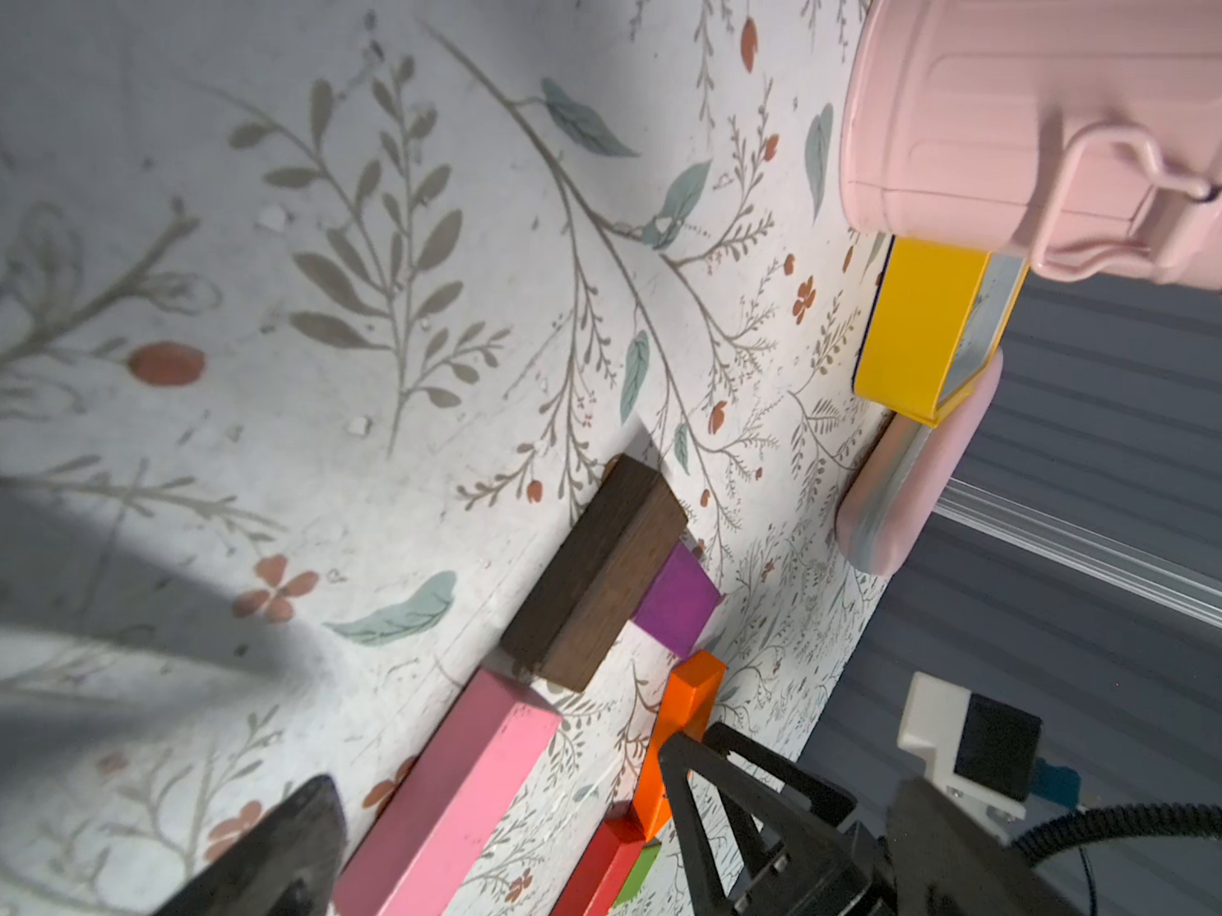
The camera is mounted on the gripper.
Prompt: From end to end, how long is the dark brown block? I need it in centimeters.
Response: 6 centimetres

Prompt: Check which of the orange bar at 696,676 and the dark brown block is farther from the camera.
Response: the orange bar

